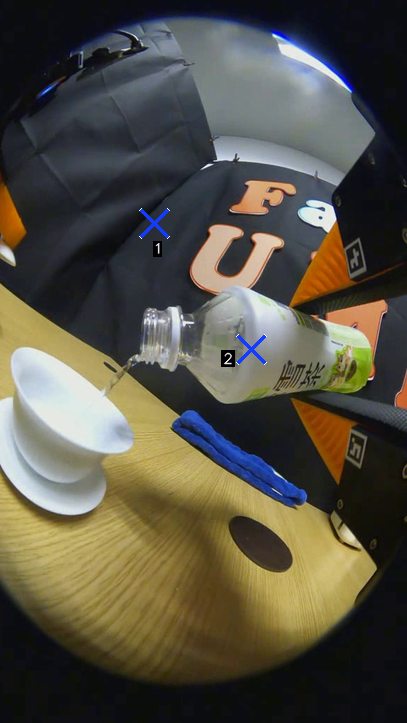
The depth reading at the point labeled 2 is 8.5 centimetres.
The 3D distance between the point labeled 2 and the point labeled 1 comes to 93.9 centimetres.
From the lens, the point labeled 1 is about 78.7 centimetres away.
